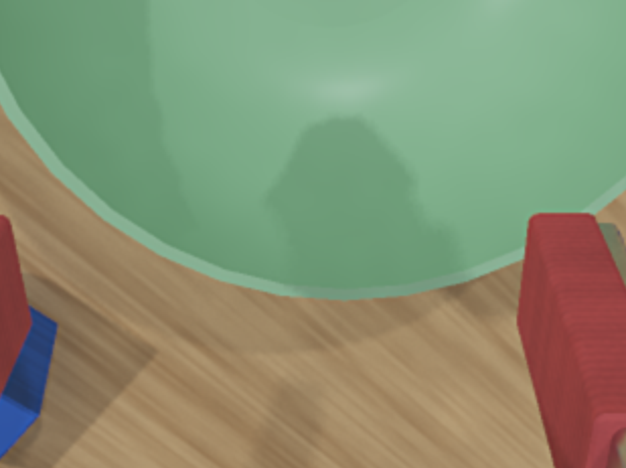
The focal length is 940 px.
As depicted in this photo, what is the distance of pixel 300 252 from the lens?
0.230 meters

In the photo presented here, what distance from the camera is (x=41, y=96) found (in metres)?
0.203

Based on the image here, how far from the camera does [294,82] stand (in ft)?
0.831

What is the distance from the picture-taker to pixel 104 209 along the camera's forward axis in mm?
203

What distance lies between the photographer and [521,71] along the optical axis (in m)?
0.247

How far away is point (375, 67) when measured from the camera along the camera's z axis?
25.6 centimetres

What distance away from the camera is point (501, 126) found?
0.247m
